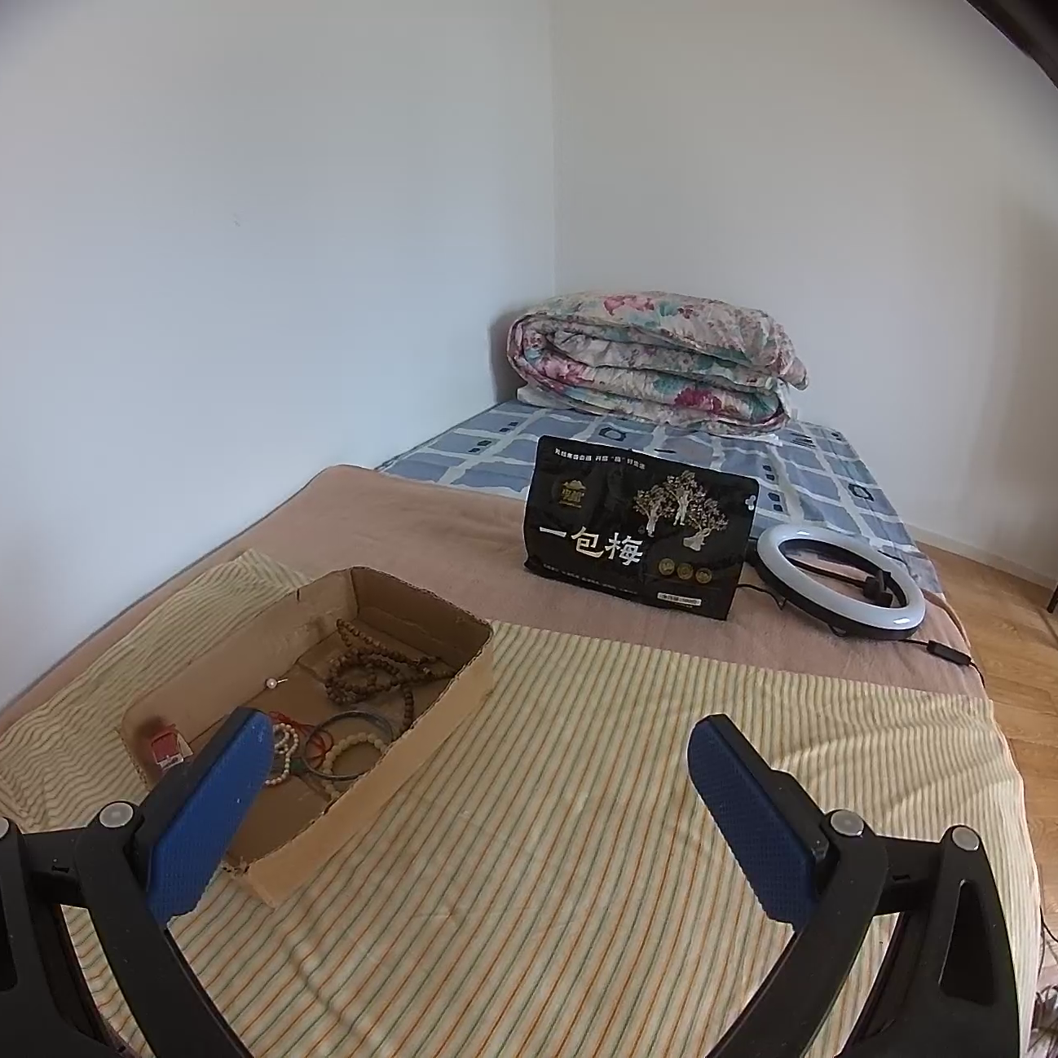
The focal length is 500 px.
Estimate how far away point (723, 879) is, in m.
0.247
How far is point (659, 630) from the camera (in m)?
0.471
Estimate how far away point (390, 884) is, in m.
0.261
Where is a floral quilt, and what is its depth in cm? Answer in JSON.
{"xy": [650, 357], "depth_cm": 108.8}
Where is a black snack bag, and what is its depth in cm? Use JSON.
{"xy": [645, 530], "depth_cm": 49.3}
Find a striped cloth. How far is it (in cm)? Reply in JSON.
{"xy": [546, 894], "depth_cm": 25.5}
